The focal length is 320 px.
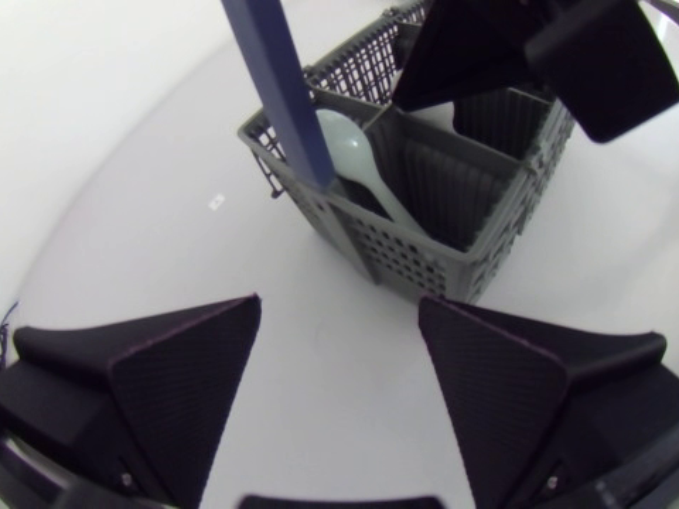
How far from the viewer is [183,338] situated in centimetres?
6.2

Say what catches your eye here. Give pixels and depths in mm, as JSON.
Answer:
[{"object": "pale green spoon", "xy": [354, 149], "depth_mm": 142}]

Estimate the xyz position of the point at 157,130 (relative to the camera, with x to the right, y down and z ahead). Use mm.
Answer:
(-318, -210, 463)

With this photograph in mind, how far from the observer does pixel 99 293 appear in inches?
13.00

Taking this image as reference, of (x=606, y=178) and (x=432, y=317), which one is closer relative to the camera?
(x=432, y=317)

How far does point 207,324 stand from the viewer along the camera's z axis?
7.3 centimetres

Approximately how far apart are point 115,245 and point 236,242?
0.718 ft

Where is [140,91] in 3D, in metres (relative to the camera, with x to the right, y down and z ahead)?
(-0.392, -0.311, 0.479)

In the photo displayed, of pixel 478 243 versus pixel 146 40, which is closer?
pixel 478 243

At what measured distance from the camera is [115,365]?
1.63 inches

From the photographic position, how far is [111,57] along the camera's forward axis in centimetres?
39.2

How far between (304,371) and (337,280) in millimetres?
73

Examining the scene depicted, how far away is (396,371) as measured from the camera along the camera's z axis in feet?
0.67

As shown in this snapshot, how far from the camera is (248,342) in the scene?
98 millimetres

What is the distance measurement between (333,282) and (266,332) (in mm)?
66

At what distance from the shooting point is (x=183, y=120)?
44.4cm

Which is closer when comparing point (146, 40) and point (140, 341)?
point (140, 341)

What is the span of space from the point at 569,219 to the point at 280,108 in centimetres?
22.7
